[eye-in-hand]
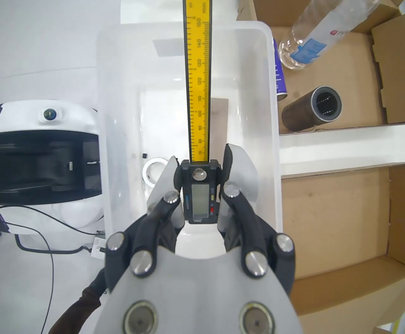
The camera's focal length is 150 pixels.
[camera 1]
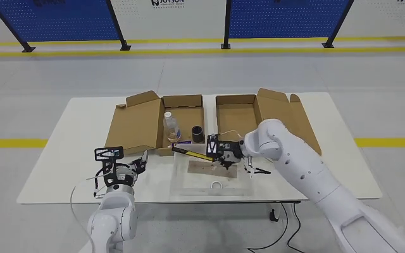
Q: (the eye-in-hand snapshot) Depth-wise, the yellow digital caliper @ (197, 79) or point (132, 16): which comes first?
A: the yellow digital caliper @ (197, 79)
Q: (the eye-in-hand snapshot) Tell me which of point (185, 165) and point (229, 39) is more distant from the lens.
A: point (229, 39)
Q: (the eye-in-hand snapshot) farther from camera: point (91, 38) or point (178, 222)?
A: point (91, 38)
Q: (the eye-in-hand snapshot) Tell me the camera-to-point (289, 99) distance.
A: 26.6 centimetres
